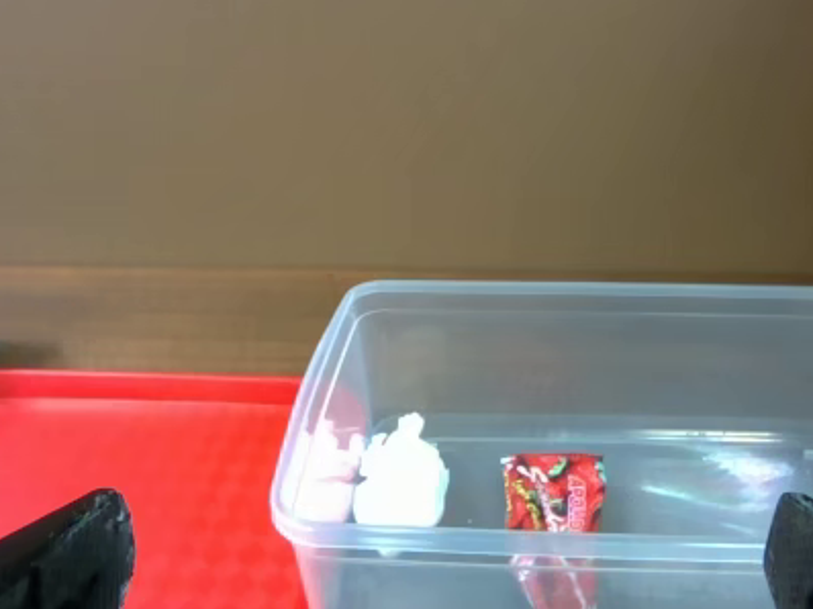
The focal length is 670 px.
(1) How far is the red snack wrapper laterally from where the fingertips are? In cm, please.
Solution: right 5.4 cm
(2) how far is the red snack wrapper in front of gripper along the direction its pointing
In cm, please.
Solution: 20.5 cm
